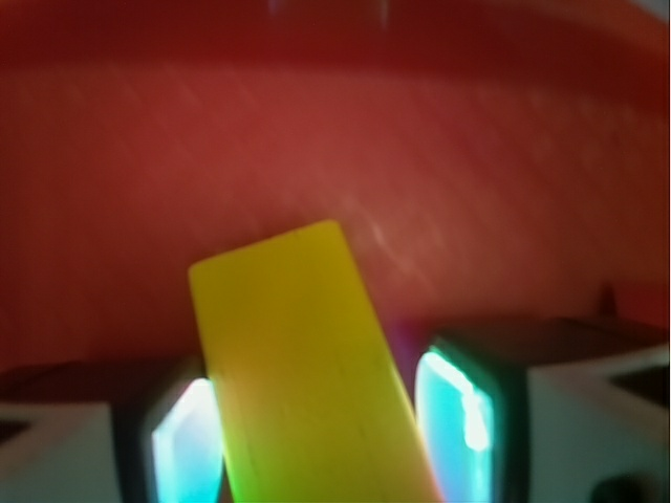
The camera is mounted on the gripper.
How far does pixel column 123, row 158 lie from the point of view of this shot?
80 millimetres
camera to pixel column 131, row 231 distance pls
81 millimetres
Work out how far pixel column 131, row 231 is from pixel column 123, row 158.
17 millimetres
